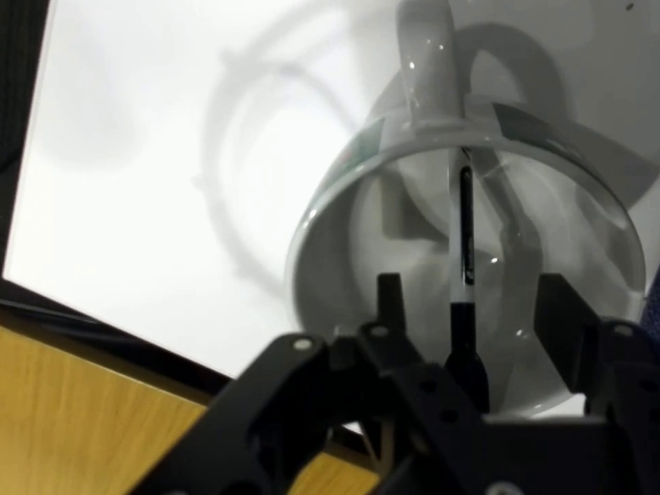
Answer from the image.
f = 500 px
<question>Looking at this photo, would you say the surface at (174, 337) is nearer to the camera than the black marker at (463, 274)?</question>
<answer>No</answer>
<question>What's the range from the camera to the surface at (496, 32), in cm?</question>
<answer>~20.5 cm</answer>
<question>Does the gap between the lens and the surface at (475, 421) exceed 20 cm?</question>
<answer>No</answer>
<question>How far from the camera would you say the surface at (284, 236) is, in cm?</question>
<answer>~26.9 cm</answer>
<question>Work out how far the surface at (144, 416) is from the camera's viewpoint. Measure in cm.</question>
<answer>~33.8 cm</answer>
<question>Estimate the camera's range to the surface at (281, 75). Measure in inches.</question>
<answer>~8.9 in</answer>
